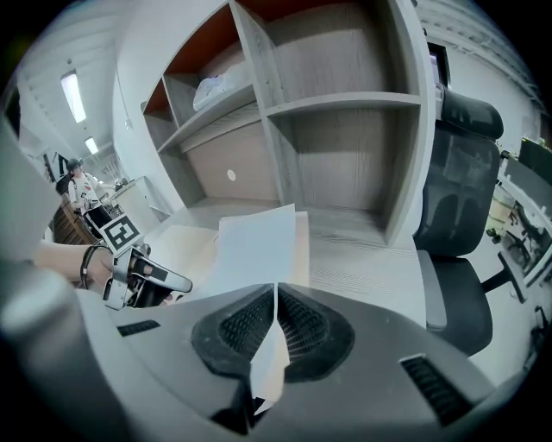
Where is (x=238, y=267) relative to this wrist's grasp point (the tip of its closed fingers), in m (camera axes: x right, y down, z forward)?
(-0.075, 0.052, 0.171)

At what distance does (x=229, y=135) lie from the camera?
0.397 meters

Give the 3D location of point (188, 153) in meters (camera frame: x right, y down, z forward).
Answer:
(-0.443, -0.346, 0.550)

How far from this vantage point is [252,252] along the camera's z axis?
28.0cm

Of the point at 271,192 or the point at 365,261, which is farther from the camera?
the point at 271,192

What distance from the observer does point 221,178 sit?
0.561 m

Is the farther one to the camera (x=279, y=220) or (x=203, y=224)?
(x=203, y=224)

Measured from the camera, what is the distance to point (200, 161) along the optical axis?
1.797ft

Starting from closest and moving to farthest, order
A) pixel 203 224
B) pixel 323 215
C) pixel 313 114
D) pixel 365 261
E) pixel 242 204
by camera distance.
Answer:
pixel 365 261, pixel 313 114, pixel 323 215, pixel 203 224, pixel 242 204

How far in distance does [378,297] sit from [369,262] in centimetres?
7.1

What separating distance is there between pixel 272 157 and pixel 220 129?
0.298 m

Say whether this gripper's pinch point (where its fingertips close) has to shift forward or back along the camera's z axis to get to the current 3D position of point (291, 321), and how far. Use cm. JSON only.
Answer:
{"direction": "back", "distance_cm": 2.4}

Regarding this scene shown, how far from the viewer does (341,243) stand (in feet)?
0.899

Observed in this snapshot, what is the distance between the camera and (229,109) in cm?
28.5

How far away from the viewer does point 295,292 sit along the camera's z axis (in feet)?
0.296

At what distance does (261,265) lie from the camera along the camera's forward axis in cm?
25.9

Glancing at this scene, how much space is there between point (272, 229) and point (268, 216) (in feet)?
0.113

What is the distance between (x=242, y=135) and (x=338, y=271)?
1.535 feet

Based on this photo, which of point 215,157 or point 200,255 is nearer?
point 200,255

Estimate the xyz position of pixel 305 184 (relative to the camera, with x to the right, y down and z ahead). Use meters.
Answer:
(0.095, -0.113, 0.388)

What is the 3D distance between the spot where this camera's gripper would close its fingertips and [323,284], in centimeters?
15.9

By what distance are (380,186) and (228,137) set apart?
1.646 feet

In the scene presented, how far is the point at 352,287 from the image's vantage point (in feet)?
0.648

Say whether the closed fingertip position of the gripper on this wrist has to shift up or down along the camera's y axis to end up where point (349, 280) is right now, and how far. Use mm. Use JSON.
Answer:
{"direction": "down", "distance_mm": 58}

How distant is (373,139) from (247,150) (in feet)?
1.230

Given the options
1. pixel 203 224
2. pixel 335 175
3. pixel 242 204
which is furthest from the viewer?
pixel 242 204

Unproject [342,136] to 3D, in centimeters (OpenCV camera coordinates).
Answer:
(16.1, -20.0, 25.8)
